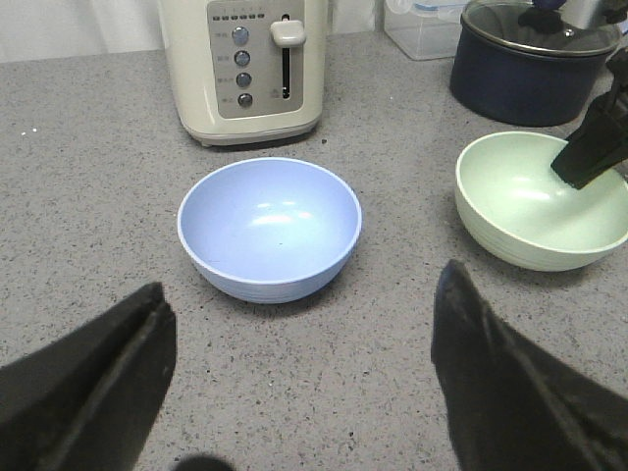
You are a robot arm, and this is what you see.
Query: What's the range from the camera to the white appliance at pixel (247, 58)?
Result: The white appliance at pixel (247, 58) appears at a camera distance of 16.8 inches.
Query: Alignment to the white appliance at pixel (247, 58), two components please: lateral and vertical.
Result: Before approaching the white appliance at pixel (247, 58), the arm must first move 2.1 inches to the left and 2.0 inches up.
